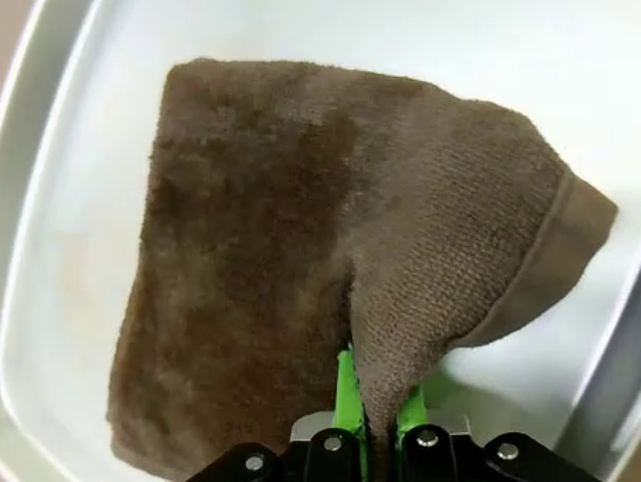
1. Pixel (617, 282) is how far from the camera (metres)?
0.130 m
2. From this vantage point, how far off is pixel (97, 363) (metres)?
0.241 m
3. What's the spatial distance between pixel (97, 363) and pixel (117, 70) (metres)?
0.147 m
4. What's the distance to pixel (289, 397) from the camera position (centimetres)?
15.7 cm
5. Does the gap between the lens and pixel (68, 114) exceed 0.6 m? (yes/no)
No
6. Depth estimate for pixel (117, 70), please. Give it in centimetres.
23.7 cm
